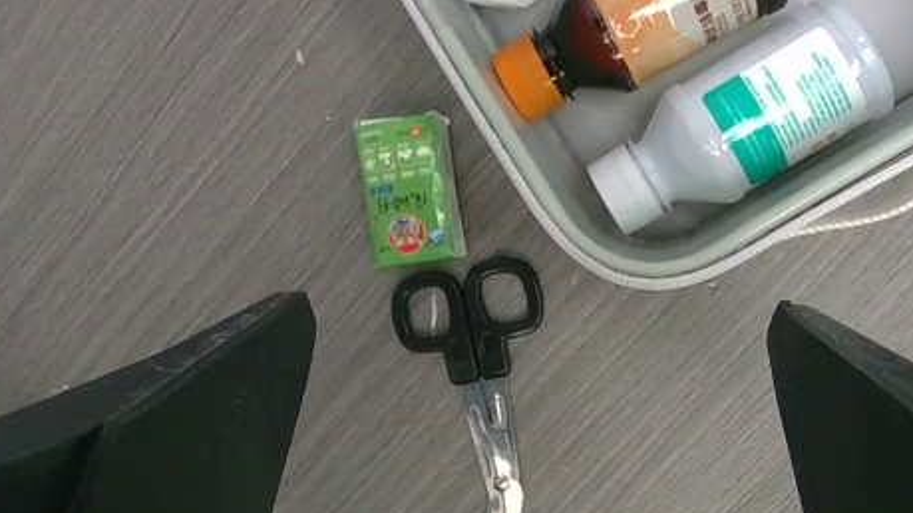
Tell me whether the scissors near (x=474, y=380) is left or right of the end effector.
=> left
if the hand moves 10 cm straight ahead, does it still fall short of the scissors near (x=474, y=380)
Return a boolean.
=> False
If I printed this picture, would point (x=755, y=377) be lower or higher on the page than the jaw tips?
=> Lower
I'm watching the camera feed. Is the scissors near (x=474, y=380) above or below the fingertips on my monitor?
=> Below
